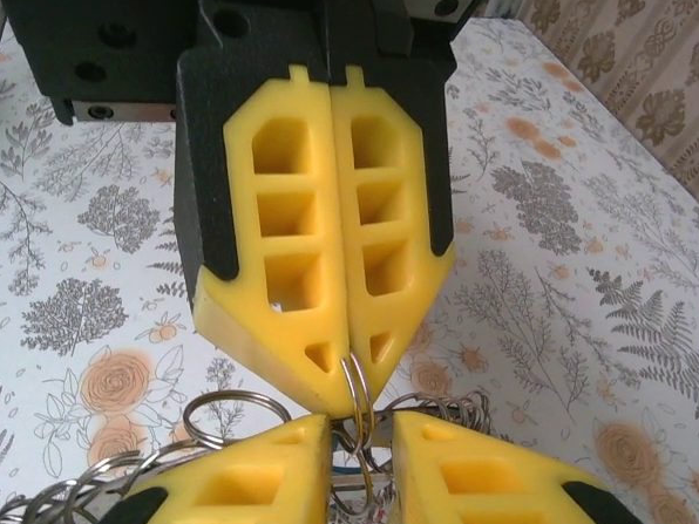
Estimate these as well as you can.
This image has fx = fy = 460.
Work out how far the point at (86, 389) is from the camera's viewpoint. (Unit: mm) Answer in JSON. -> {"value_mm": 280}
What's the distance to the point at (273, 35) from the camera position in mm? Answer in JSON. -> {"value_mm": 83}
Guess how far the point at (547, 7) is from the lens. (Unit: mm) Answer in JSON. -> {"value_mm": 721}
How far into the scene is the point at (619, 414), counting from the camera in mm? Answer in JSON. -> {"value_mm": 325}
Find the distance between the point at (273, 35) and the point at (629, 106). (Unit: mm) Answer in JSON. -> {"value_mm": 676}
